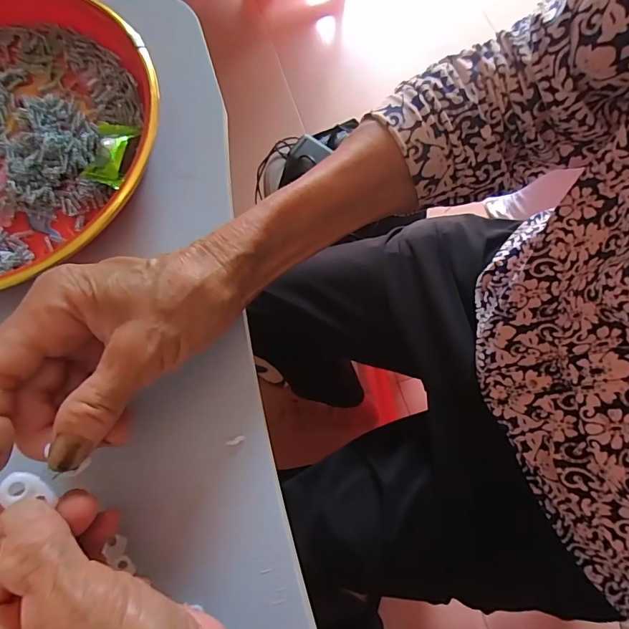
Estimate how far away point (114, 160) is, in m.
0.263
